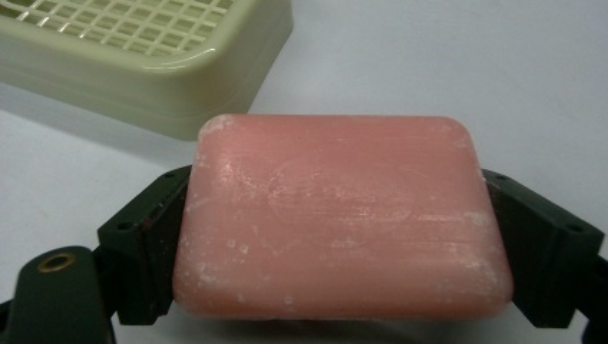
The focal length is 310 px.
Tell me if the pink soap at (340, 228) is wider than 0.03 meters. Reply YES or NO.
YES.
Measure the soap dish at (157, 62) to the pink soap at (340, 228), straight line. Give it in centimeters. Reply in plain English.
The soap dish at (157, 62) and the pink soap at (340, 228) are 7.1 centimeters apart.
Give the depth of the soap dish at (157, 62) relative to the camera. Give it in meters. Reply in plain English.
The soap dish at (157, 62) appears at a camera distance of 0.090 meters.
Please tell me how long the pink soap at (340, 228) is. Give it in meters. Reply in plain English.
End to end, the pink soap at (340, 228) spans about 0.068 meters.
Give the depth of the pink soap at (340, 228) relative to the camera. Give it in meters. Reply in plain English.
The depth of the pink soap at (340, 228) is 0.064 meters.
